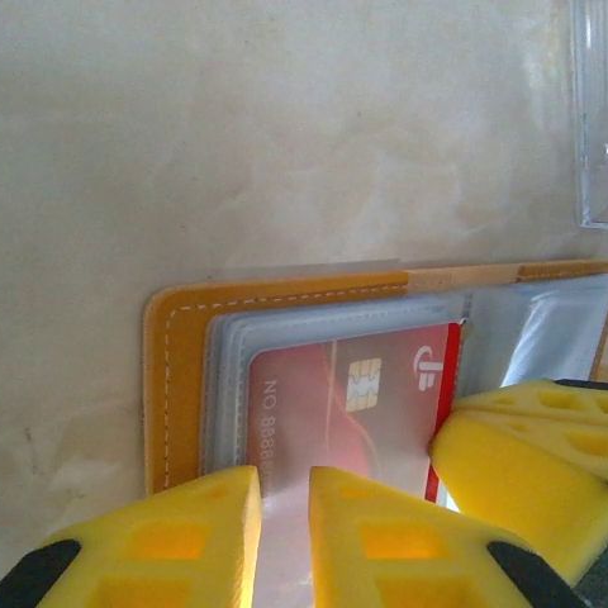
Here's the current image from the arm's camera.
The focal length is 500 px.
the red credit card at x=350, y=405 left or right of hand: right
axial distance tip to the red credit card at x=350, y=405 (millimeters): 15
